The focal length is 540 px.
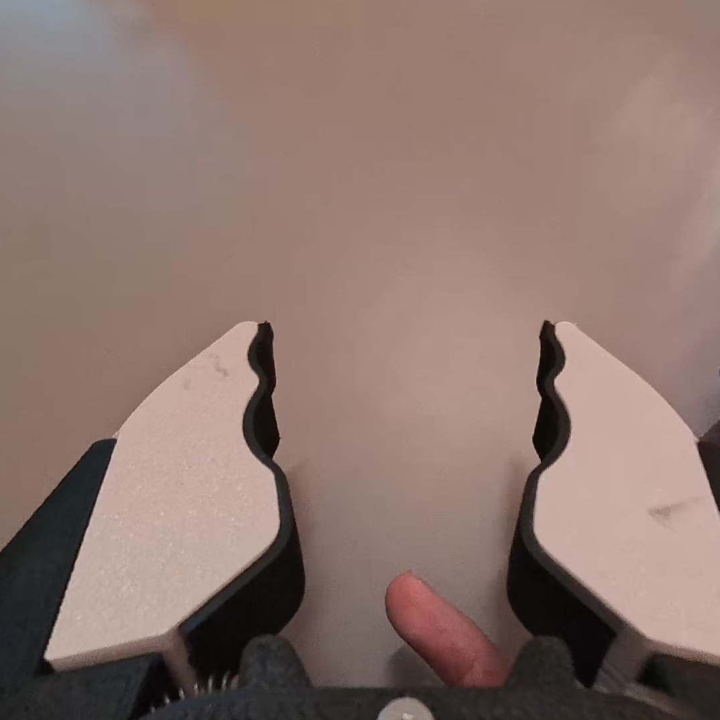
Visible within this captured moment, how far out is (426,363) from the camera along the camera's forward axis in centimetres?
20.3

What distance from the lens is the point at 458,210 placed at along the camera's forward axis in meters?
0.229

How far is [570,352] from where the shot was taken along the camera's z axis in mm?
109

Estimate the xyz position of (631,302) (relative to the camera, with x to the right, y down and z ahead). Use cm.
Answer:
(10.7, -2.2, 19.9)

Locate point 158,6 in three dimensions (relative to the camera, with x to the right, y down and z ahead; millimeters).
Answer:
(-110, -199, 313)

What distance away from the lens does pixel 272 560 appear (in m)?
0.071

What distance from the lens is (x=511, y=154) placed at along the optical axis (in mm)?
236

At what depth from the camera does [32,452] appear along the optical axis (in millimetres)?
214

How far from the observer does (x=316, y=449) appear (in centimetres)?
19.6

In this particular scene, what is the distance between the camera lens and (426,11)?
0.282m

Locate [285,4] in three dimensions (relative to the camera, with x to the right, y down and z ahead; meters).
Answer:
(-0.038, -0.196, 0.299)

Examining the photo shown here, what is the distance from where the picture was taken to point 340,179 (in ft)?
0.803
